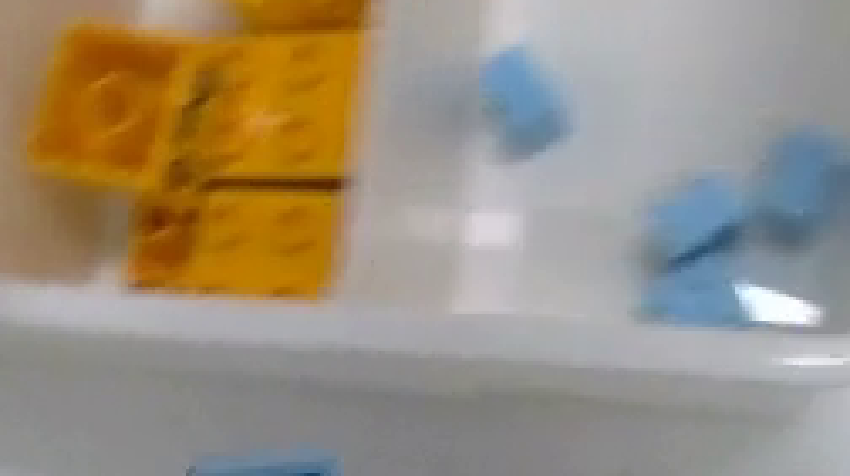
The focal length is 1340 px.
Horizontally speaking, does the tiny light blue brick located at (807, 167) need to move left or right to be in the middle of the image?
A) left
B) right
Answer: A
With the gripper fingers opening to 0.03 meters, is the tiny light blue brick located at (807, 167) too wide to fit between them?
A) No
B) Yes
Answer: A
